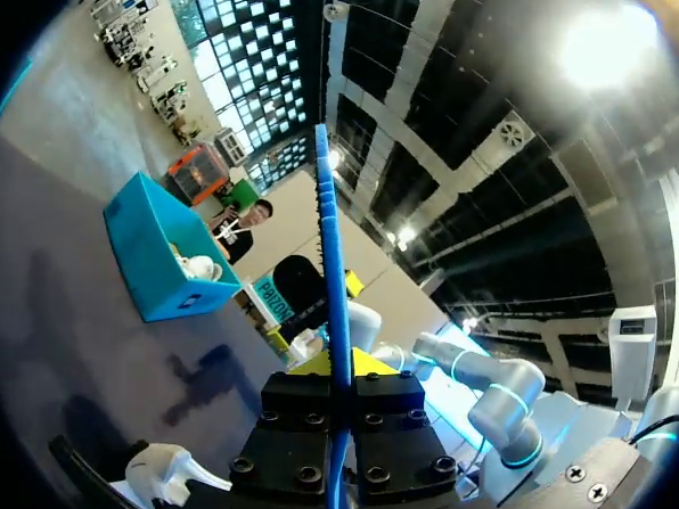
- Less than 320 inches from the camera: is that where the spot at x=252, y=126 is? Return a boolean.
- True
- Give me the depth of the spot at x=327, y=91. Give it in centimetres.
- Roughly 575.1 centimetres
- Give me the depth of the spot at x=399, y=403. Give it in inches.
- Roughly 2.8 inches
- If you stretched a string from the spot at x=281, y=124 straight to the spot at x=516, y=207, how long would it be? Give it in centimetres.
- Roughly 681.9 centimetres
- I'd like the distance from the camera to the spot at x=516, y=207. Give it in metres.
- Roughly 3.634 metres
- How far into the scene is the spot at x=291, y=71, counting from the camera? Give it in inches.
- Roughly 209.1 inches
